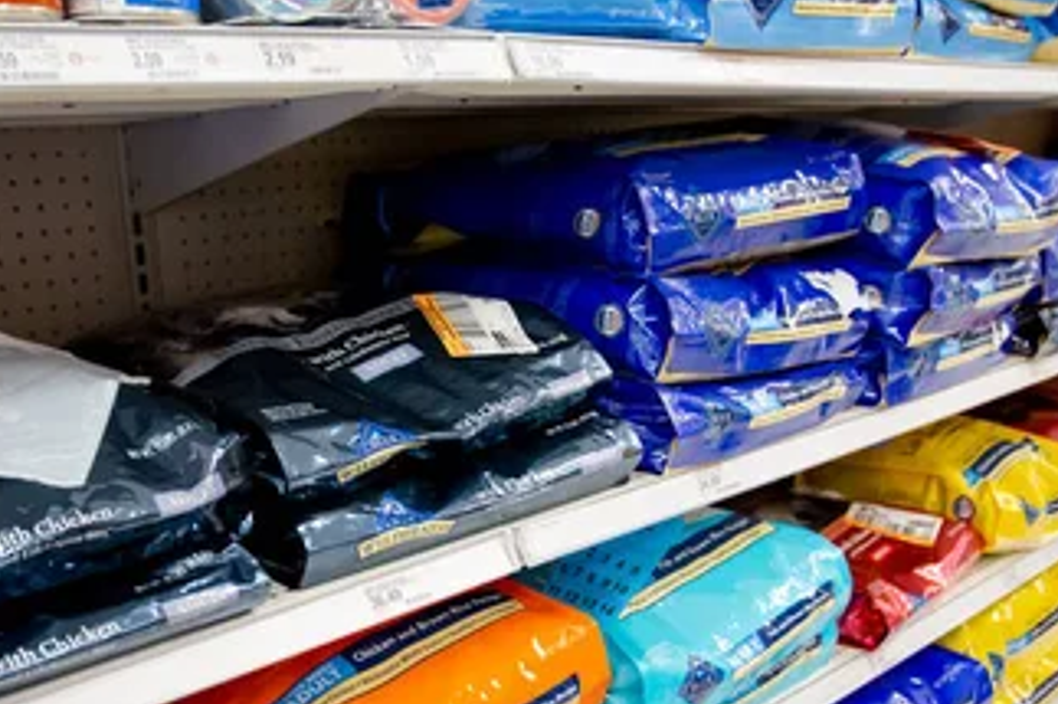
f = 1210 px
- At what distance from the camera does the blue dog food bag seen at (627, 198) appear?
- 1.352 m
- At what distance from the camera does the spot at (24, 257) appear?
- 1.375 m
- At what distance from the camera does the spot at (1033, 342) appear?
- 1.941 m
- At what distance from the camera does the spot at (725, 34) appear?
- 1.278 m
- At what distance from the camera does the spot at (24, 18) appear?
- 0.829 m
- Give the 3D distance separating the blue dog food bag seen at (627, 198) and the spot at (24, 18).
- 0.718 m
